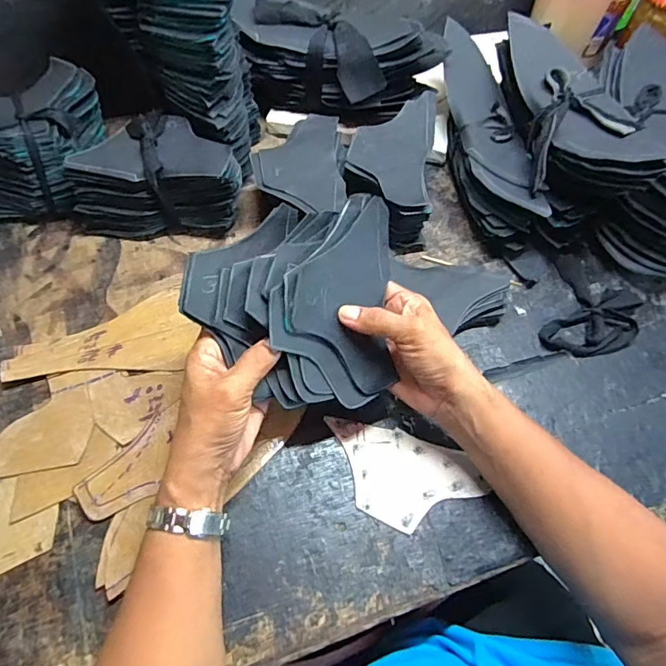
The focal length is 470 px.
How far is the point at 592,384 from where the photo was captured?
1.449 ft

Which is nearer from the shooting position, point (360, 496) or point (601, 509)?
point (601, 509)

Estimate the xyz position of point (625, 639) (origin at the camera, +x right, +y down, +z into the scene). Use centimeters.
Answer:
(19.9, 20.9, 32.1)

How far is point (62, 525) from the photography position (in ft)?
1.195

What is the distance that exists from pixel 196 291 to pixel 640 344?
41.9 cm

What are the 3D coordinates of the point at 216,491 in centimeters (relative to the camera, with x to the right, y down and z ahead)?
(-8.2, 11.1, 33.0)

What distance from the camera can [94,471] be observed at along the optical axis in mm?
382

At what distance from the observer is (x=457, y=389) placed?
0.346 m

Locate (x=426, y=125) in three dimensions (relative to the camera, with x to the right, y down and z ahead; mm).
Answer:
(100, -220, 502)

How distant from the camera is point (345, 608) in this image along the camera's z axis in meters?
0.344

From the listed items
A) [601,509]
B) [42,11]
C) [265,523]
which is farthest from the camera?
[42,11]

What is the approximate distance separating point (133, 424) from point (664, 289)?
1.778 feet

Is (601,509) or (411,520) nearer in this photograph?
(601,509)

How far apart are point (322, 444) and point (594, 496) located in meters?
0.207

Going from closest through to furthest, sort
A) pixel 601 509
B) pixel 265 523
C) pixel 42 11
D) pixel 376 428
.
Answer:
pixel 601 509
pixel 265 523
pixel 376 428
pixel 42 11

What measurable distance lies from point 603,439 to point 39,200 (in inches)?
23.37

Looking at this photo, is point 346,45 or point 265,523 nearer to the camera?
point 265,523

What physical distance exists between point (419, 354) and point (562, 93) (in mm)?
314

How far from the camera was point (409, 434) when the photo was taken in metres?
0.409

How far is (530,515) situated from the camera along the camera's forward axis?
13.50 inches

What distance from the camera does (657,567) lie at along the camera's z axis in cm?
30.8

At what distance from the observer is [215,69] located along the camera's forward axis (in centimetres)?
42.1

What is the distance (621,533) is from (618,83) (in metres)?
0.464
